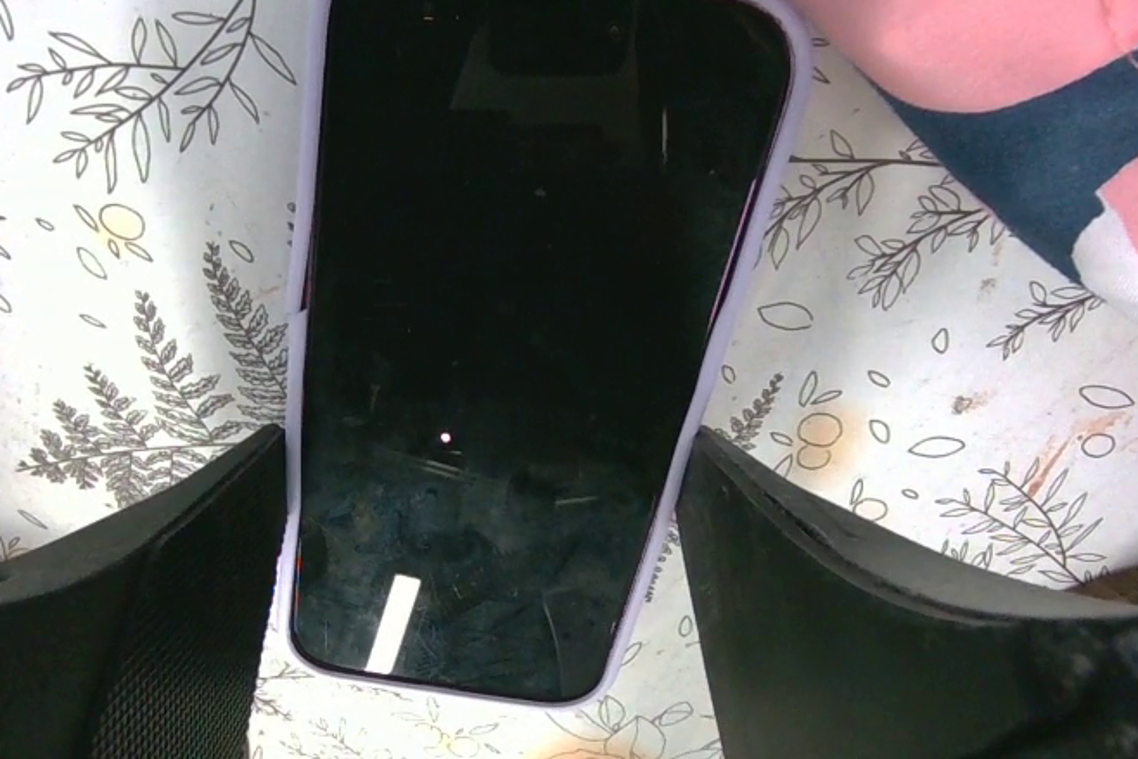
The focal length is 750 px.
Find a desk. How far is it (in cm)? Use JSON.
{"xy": [9, 189], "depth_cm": 13.4}
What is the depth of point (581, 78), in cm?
11.2
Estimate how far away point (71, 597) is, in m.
0.071
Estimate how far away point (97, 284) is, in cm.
14.2
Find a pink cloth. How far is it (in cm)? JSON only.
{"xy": [1029, 51], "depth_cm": 8.5}
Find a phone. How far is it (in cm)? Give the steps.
Pixel: (537, 310)
Edges: (302, 284), (708, 352)
Span in the image = √((708 − 302)² + (352 − 284)²) = 412 px
True span ≈ 7.1 cm
Distance = focal length × true span / span in the image = 750 × 7.1 / 412 = 12.9 cm
